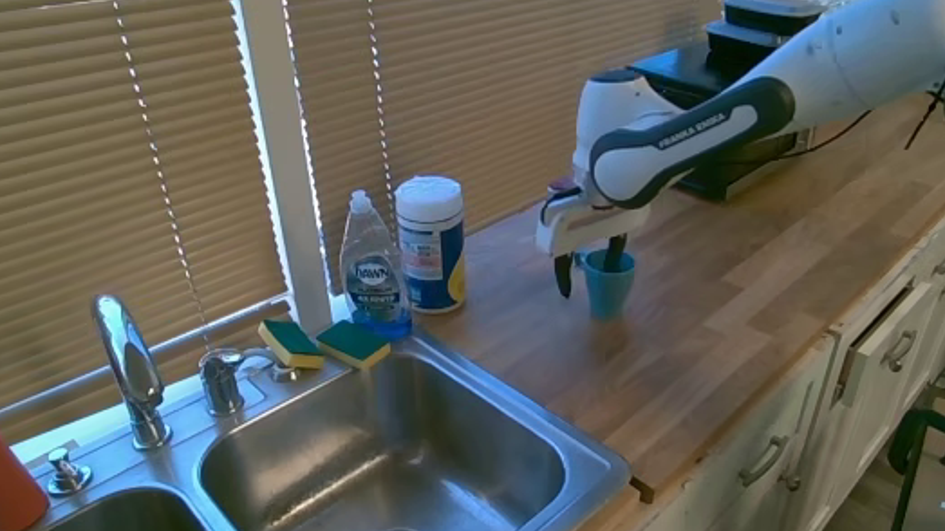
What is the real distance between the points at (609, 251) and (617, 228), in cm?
6.0
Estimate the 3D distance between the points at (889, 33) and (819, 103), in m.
0.090
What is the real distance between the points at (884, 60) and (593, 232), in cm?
45.7
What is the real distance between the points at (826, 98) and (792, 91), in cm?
3.5
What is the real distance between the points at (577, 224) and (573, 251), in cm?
5.0
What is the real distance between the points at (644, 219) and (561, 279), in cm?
15.8
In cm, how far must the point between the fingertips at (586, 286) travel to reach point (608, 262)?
5.1
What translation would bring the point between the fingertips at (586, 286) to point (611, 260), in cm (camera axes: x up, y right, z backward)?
4.0, 3.9, 0.7
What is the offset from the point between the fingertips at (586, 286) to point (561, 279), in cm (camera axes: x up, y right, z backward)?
1.2, -4.4, 4.0
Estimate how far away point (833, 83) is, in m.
0.731
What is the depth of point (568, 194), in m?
1.014
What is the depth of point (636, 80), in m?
0.935
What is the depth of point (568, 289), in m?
1.108
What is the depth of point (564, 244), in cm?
104.1
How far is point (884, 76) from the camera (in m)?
0.704
